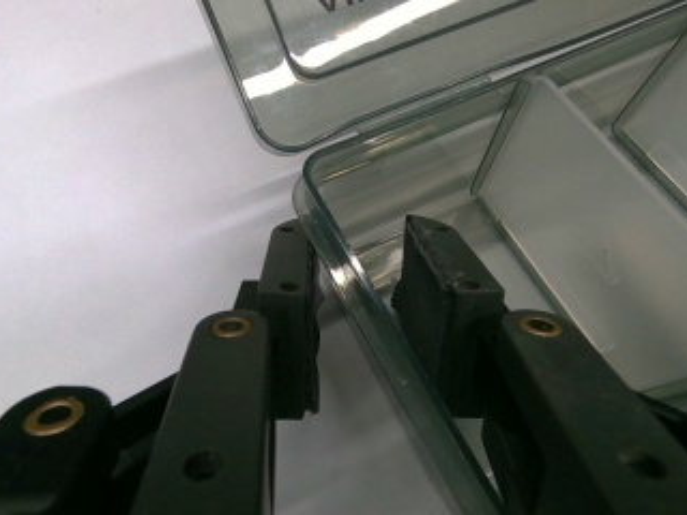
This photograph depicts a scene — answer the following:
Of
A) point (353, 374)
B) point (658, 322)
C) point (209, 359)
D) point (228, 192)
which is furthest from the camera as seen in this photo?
point (228, 192)

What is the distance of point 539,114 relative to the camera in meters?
0.09

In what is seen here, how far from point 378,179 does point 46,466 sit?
7.4cm

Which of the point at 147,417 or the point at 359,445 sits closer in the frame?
the point at 147,417

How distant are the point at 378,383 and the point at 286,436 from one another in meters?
0.02

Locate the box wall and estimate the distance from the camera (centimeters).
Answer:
(359, 301), 7.4 centimeters

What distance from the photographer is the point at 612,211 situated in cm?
8.6

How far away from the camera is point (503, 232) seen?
0.394 ft

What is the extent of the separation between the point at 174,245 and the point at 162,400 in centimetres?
6.0

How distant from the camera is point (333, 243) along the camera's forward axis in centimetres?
7.2

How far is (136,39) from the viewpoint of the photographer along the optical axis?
15.2 centimetres

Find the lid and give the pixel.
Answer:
[359,65]

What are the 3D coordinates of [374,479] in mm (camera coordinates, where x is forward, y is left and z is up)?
(97, -6, -46)

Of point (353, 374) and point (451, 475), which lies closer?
point (451, 475)

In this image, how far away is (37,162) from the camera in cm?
12.9

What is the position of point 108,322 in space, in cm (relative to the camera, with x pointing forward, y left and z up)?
(10.9, 5.6, -1.6)

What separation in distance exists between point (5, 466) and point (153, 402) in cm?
2.0

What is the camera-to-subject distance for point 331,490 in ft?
0.31

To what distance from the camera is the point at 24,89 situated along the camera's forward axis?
5.56 inches
